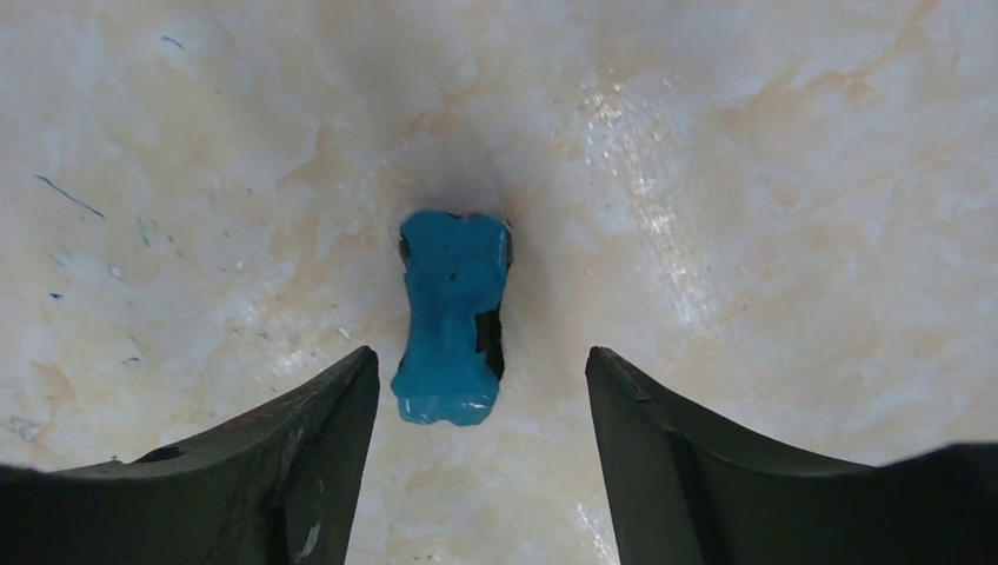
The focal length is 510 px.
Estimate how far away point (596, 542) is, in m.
0.218
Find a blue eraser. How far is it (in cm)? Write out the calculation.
Position in the image: (456, 247)
Edge pixels: (445, 420), (457, 216)
Apparent span = √((457 - 445)² + (420 - 216)²) = 204 px
True span ≈ 6.7 cm
Depth = focal length · true span / apparent span = 510 · 6.7 / 204 = 16.8 cm
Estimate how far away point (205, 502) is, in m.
0.060
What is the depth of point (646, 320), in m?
0.187
